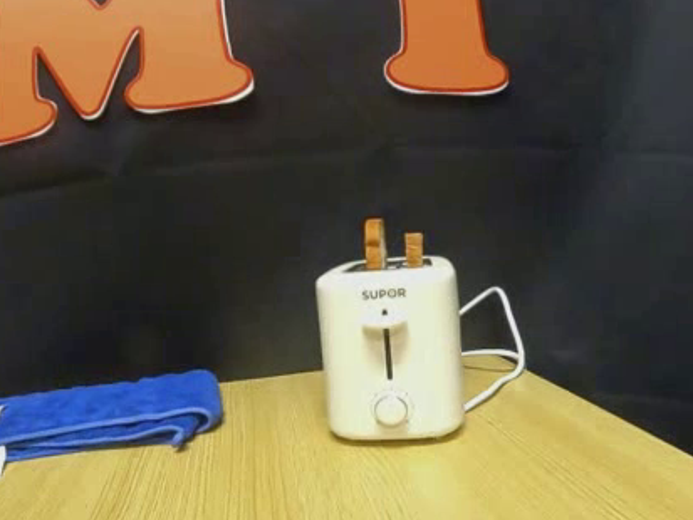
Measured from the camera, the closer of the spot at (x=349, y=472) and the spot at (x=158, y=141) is the spot at (x=349, y=472).
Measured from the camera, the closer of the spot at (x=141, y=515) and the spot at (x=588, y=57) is the spot at (x=141, y=515).
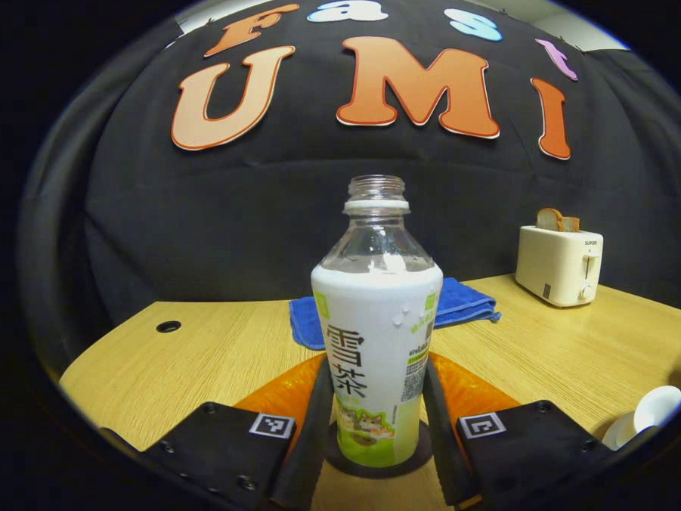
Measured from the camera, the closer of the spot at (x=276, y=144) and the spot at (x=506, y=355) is the spot at (x=506, y=355).
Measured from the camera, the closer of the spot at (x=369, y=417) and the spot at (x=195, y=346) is the spot at (x=369, y=417).
